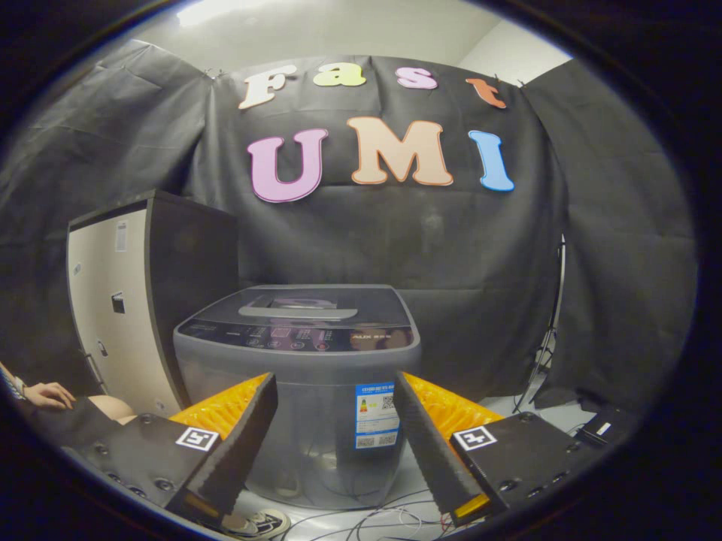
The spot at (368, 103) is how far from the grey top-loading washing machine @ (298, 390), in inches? Approximately 39.5 inches.
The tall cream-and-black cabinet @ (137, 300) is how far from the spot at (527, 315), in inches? Approximately 44.0 inches.
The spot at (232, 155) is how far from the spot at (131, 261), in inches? Approximately 28.7 inches.
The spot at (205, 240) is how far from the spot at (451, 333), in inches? Approximately 30.6 inches.
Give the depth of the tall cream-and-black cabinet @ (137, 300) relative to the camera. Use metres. Approximately 0.259 metres.
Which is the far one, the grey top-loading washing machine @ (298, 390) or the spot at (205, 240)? The spot at (205, 240).
